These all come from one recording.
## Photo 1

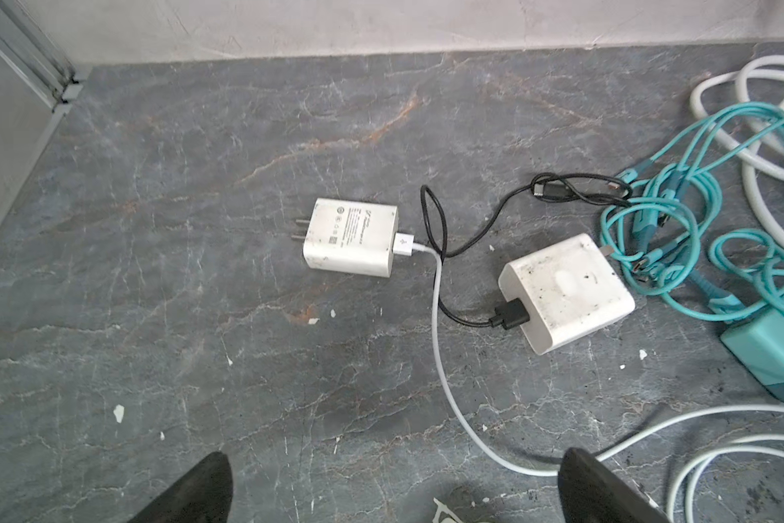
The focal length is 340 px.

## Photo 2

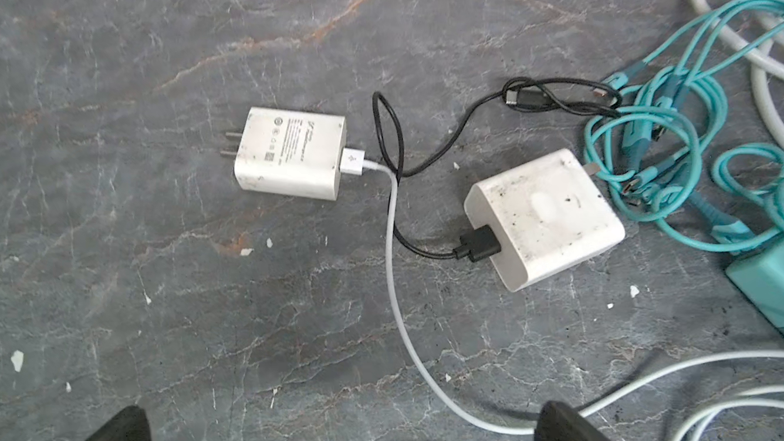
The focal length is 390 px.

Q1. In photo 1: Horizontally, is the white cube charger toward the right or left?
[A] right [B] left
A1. A

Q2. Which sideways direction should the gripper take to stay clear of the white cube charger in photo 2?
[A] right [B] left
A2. B

